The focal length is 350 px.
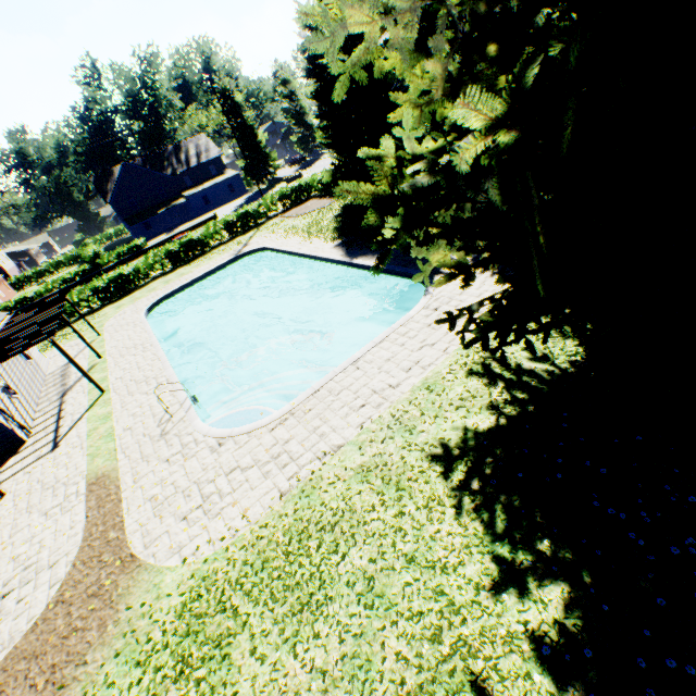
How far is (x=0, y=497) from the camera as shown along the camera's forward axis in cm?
1161

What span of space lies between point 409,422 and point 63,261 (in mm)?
79689

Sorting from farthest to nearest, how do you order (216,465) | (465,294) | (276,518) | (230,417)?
1. (465,294)
2. (230,417)
3. (216,465)
4. (276,518)

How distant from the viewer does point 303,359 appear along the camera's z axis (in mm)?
16234

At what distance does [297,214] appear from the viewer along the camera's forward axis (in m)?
32.1

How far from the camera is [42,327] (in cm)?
1548

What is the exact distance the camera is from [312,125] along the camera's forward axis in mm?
69250

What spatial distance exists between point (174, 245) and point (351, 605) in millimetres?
33183

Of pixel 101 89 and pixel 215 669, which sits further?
pixel 101 89

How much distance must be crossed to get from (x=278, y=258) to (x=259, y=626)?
2326 centimetres

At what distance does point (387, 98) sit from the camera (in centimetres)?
2102

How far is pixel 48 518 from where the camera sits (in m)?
9.92

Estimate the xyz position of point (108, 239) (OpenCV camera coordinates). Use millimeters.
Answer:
(-54134, -24428, 78562)

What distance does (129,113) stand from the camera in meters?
75.4

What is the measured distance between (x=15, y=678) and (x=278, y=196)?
36.2 meters

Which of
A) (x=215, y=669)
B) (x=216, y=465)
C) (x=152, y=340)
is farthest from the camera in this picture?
(x=152, y=340)

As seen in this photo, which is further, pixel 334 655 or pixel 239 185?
pixel 239 185

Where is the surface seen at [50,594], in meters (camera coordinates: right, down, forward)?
(-6.68, 5.53, 7.81)

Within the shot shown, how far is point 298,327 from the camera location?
19.4 metres

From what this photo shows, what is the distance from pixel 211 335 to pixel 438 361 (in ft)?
60.7

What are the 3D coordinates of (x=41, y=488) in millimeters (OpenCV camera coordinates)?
(-9842, 4527, 11188)

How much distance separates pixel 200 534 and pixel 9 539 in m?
6.66

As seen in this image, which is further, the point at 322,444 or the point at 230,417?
the point at 230,417
